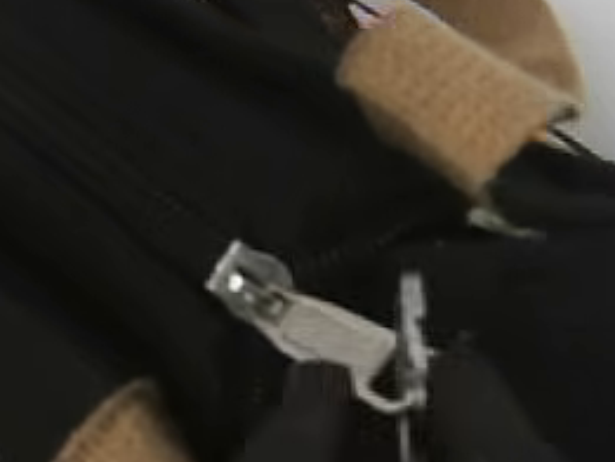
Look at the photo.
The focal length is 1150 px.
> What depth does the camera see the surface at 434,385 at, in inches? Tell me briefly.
From the lens, the surface at 434,385 is about 4 in away.
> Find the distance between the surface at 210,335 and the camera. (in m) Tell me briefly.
The camera sees the surface at 210,335 at a depth of 0.15 m.
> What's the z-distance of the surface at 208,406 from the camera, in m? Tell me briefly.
The surface at 208,406 is at a depth of 0.15 m.
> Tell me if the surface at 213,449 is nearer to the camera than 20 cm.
yes
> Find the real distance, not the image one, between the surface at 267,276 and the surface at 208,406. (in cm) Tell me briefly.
Taking depth into account, the surface at 267,276 and the surface at 208,406 are 2 cm apart.
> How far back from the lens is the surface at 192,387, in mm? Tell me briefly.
Relative to the camera, the surface at 192,387 sits at a depth of 153 mm.
